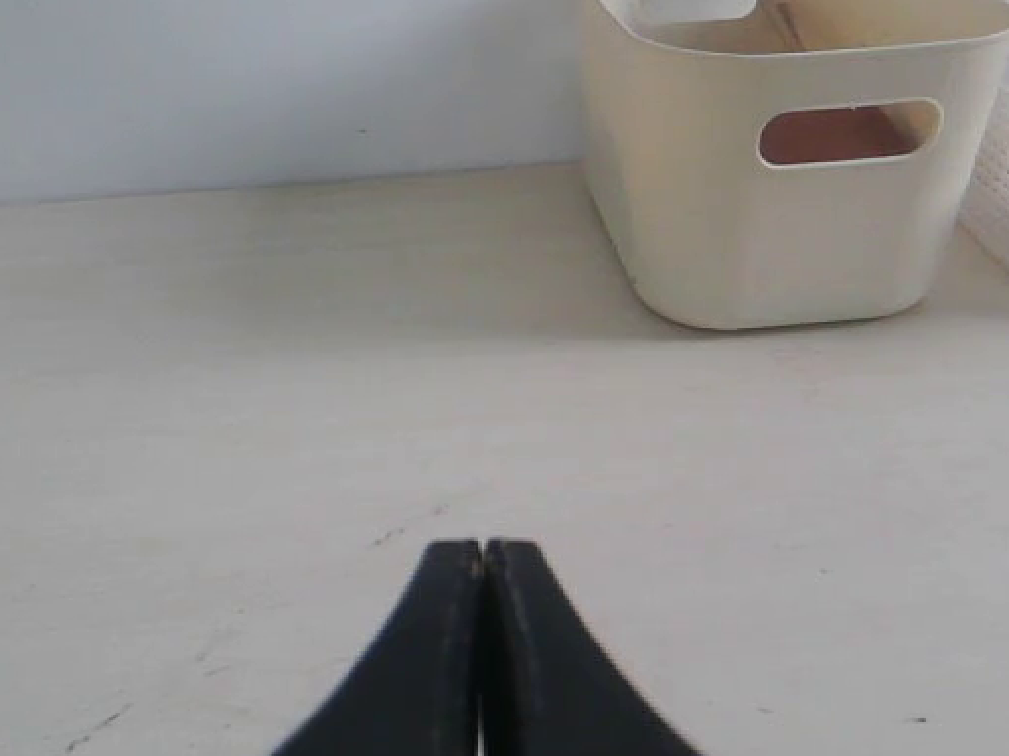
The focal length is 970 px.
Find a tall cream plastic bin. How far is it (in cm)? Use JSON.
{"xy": [780, 220], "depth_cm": 44.9}
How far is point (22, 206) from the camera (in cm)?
66.3
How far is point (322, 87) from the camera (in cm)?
64.0
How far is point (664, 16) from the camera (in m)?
0.652
